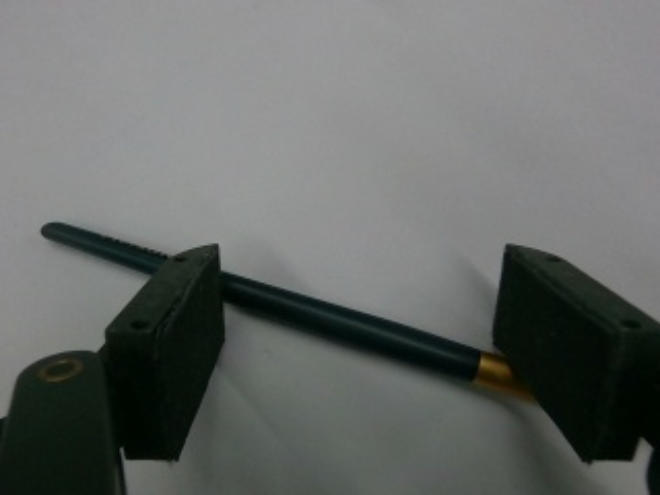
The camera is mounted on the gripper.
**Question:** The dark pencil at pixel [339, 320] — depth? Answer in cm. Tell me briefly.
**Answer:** Looks like 10.1 centimetres.

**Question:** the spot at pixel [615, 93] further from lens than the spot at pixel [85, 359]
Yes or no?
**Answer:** Yes.

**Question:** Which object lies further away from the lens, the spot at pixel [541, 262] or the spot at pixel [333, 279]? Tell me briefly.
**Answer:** I think the spot at pixel [333, 279].

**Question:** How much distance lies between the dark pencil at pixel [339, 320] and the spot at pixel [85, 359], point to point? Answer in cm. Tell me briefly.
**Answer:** That's roughly 5.4 centimetres.

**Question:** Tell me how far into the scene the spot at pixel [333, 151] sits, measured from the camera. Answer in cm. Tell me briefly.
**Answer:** The depth is 12.6 centimetres.

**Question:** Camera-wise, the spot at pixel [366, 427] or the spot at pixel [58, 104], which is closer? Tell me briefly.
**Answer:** The spot at pixel [366, 427] is nearer.

